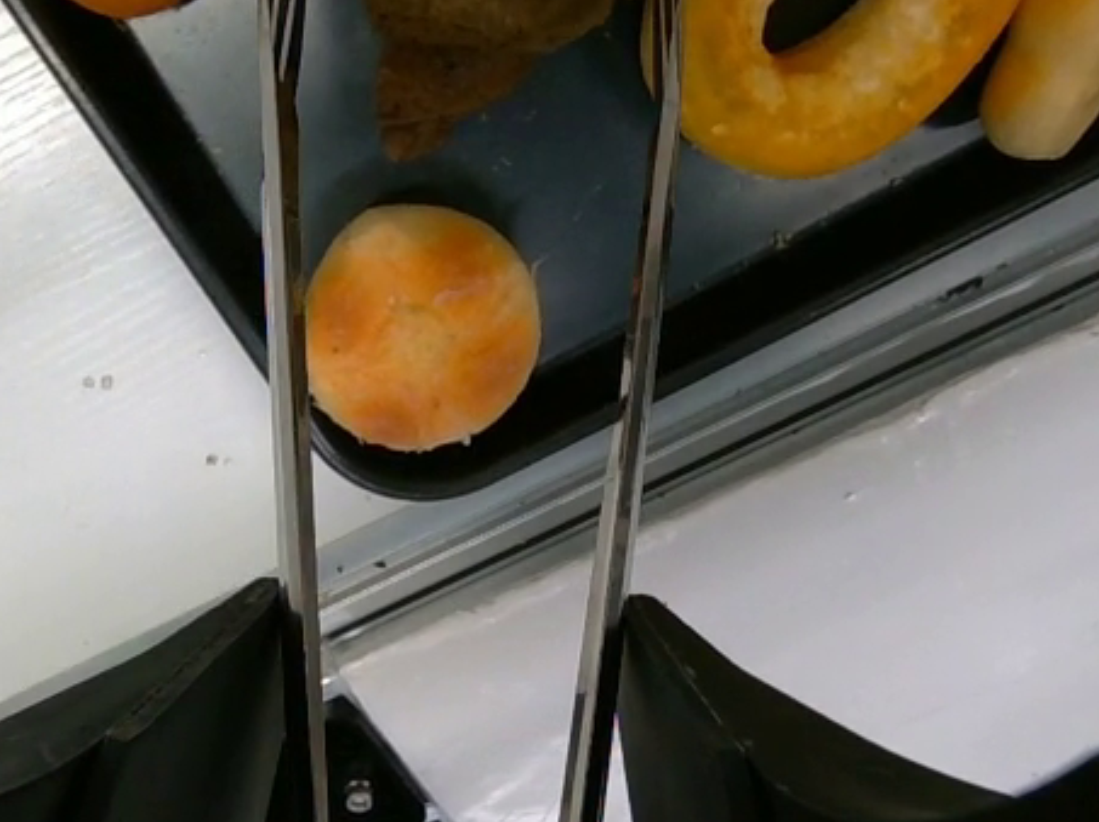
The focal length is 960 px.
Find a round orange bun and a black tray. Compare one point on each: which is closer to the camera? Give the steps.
Round orange bun: pixel (425, 318), depth ≈ 24.4 cm
Black tray: pixel (770, 253), depth ≈ 28.4 cm
Comparison: 24.4 < 28.4
Closer to the camera: round orange bun
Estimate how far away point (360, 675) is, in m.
0.342
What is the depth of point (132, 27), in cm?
23.5
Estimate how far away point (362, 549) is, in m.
0.322
